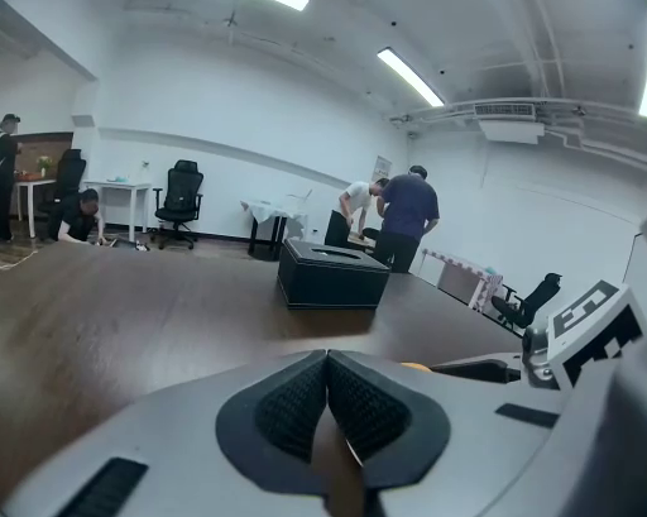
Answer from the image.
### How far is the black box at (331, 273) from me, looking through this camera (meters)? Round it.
It's 0.38 m away.

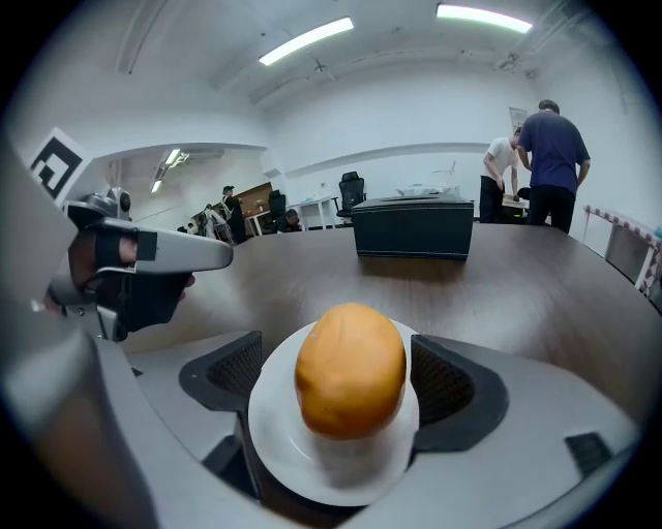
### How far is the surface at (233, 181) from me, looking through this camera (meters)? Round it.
It's 4.30 m away.

